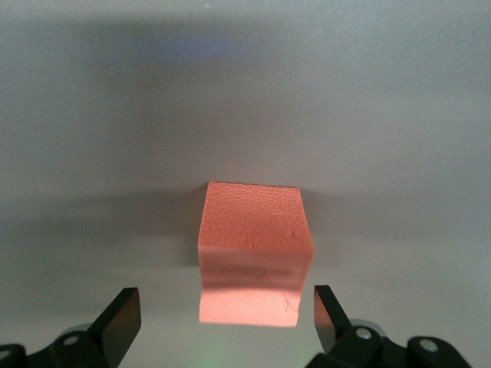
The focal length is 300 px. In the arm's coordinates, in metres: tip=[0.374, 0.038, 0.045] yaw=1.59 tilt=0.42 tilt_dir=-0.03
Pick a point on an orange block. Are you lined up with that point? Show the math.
Orange block: pixel (255, 241)
Going straight down, the gripper lands at: (227, 293)
Offset right in the picture ≈ 0.015 m
Offset up in the picture ≈ 0.036 m
Picture right, in the arm's axes = (cos(yaw), sin(yaw)) = (cos(1.59), sin(1.59)) = (-0.019, 1.000)
Picture up, in the arm's axes = (-sin(yaw), cos(yaw)) = (-1.000, -0.019)
Move = offset right · picture right + offset up · picture up = 0.015 · (-0.019, 1.000) + 0.036 · (-1.000, -0.019) = (-0.036, 0.014) m
New position = tip + move = (0.374, 0.038) + (-0.036, 0.014) = (0.338, 0.052) m
Distance to move = √((-0.036)² + 0.014²) = 0.039 m
Lined up (within 0.02 m)? 0.039 ≥ 0.02, so no
